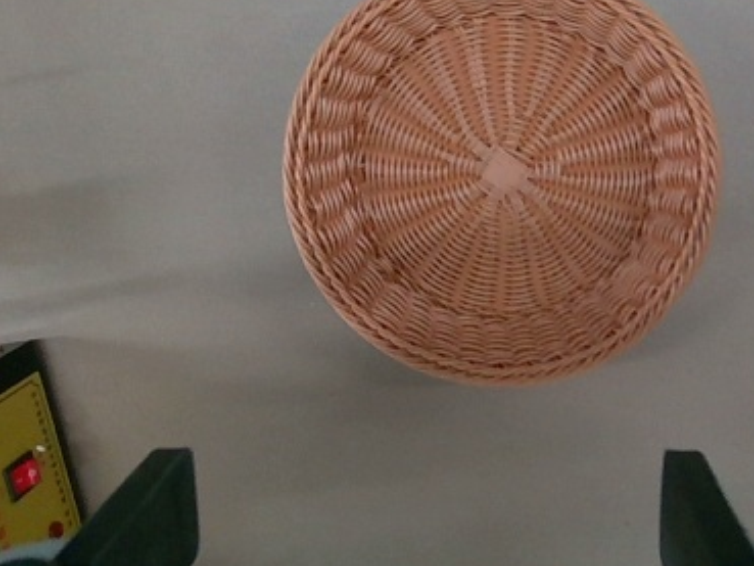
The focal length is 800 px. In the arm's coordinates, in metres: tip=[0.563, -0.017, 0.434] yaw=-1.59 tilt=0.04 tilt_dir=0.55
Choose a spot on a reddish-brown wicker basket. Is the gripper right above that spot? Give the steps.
Reddish-brown wicker basket: at (503, 148)
Going straight down, the gripper lands at: (486, 204)
Offset right in the image: about 0.012 m
Offset up in the image: about 0.041 m
Image right, in the arm's axes = (cos(yaw), sin(yaw)) = (cos(-1.59), sin(-1.59)) = (-0.019, -1.000)
Image up, in the arm's axes = (-sin(yaw), cos(yaw)) = (1.000, -0.019)
Move = offset right * image right + offset up * image up = 0.012 * (-0.019, -1.000) + 0.041 * (1.000, -0.019) = (0.041, -0.013) m
Goal = tip + move = (0.563, -0.017) + (0.041, -0.013) = (0.604, -0.030) m
Distance to move = sqrt(0.041^2 + (-0.013)^2) = 0.043 m
Lined up (within 0.02 m)? 0.043 >= 0.02, so no
